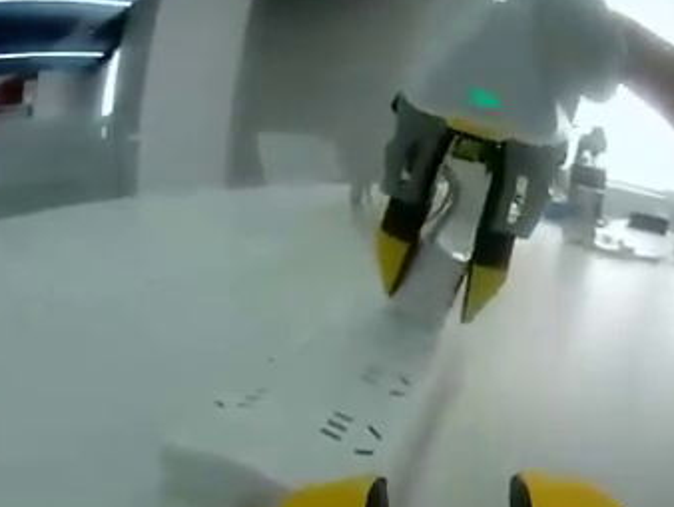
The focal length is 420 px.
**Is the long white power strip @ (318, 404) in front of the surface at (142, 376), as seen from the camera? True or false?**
True.

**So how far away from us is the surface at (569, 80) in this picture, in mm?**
Around 123 mm.

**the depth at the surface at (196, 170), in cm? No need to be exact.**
Around 264 cm.

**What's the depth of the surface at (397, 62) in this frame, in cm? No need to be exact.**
Around 251 cm.

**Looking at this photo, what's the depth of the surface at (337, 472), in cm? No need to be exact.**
Around 13 cm.

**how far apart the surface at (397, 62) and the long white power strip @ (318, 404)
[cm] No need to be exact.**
Around 270 cm.

